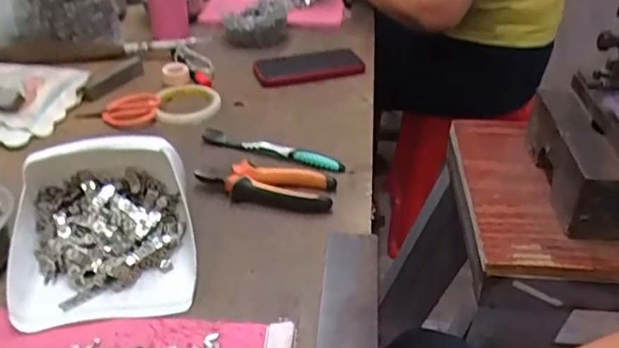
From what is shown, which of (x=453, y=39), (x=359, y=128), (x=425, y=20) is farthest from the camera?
(x=453, y=39)

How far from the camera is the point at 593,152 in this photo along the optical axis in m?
0.602

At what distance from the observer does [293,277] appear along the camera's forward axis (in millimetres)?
508

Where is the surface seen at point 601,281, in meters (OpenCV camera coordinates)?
(0.302, 0.111, 0.570)

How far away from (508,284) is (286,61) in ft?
1.786

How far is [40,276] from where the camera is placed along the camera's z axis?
0.493 meters

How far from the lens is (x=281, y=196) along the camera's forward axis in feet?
1.919

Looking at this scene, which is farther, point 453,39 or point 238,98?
point 453,39

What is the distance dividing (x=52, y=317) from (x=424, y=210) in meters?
0.627

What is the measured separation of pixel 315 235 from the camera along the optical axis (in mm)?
549

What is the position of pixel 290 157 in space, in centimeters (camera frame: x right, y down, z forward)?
(-2.3, -2.0, 66.9)

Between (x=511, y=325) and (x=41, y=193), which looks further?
(x=511, y=325)

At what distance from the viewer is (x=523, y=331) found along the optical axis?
2.030 feet

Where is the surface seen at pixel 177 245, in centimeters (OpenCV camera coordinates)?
(-12.6, 6.8, 52.9)

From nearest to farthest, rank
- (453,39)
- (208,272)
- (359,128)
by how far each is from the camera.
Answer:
(208,272)
(359,128)
(453,39)

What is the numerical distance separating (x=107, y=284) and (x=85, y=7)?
1.847 ft

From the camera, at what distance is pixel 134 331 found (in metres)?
0.448

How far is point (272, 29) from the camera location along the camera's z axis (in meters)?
0.954

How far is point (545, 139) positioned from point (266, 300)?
407 millimetres

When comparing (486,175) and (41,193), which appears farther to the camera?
(486,175)

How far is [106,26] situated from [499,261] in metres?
0.714

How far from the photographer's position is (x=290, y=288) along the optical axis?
49.7 centimetres

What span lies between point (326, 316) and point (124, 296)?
17.6cm
